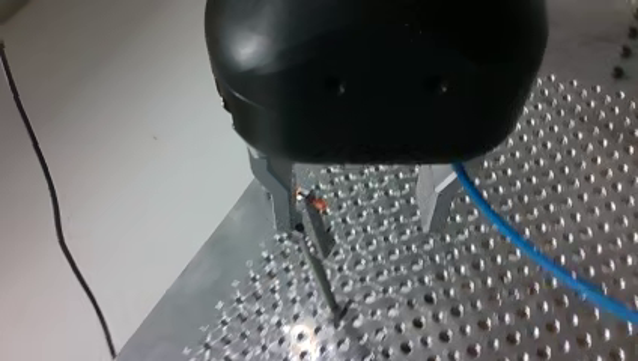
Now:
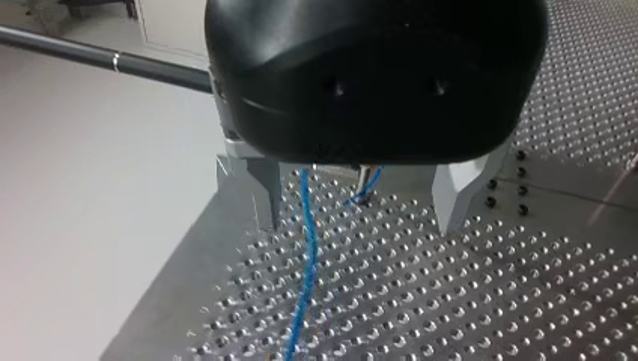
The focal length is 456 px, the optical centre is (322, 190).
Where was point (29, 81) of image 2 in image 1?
out of view
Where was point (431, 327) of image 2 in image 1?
[515, 185]
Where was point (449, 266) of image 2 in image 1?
[550, 135]
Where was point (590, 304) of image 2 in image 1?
out of view
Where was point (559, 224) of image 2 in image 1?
out of view
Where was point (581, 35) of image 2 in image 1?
out of view
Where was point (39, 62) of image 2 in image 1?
out of view
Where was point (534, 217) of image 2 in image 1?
out of view
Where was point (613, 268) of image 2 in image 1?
out of view
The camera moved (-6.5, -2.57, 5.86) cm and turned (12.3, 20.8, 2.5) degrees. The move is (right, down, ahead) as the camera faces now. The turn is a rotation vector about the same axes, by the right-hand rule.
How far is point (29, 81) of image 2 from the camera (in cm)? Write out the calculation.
In image 1: out of view, so can't triangulate
Depth by eye: about 176.8 cm
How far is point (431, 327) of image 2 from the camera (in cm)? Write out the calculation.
In image 1: (515, 185)
Lens distortion: small
With the camera's turn undone = (515, 185) rotated by (-12.3, -20.8, -2.5) degrees = (342, 277)
Shift in x = 342 - 431 = -89 px
Pixels from centre = 342 - 322 = 20 px
Depth = (focal length * move right - pixels from centre * move ahead) / shift = (456 * (-6.5) - 20 * 5.86) / (-89) = (-2964 - 117.2) / (-89) = -3081.2 / (-89) = 34.6 cm
